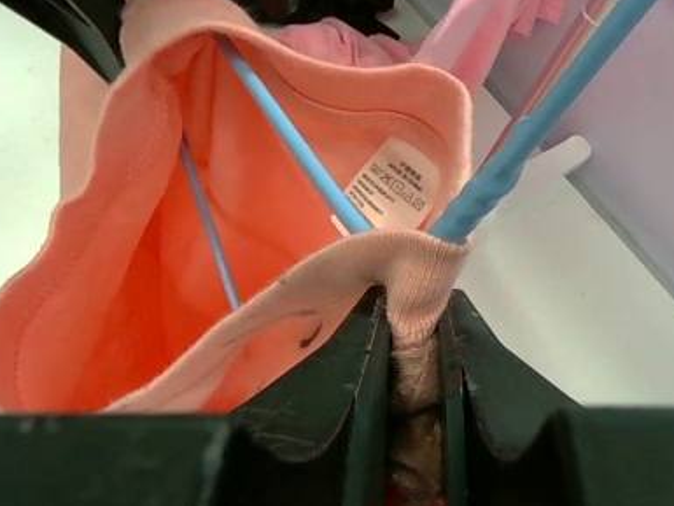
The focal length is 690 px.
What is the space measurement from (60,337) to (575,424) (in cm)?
19.6

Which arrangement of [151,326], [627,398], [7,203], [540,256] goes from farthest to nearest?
[540,256], [627,398], [7,203], [151,326]

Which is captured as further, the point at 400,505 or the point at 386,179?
the point at 386,179

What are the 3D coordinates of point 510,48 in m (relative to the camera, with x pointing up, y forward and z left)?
(0.229, 0.741, -0.193)

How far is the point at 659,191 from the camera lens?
0.68m

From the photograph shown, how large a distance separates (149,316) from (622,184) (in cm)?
61.4

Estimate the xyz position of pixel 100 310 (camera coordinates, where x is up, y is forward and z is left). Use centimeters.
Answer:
(-1.7, 21.7, 7.0)

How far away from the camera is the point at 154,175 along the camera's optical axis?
8.01 inches

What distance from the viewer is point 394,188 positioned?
7.80 inches

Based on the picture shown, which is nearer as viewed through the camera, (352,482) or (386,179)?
(352,482)

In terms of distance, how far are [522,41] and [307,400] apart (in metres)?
0.71

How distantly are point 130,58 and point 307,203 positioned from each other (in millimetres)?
61

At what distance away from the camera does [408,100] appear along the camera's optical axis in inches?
7.41

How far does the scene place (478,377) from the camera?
9.2 centimetres

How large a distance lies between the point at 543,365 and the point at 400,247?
524 millimetres

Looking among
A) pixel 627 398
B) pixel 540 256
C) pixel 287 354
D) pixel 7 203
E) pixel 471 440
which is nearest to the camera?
pixel 471 440

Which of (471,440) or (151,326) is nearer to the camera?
(471,440)

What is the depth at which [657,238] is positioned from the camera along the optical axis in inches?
27.93

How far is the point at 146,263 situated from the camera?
0.23m

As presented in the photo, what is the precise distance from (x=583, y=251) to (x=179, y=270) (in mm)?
543

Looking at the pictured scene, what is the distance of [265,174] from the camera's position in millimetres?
204

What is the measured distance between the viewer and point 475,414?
79 mm

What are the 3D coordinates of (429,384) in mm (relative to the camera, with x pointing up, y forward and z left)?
(-22, 119, -16)
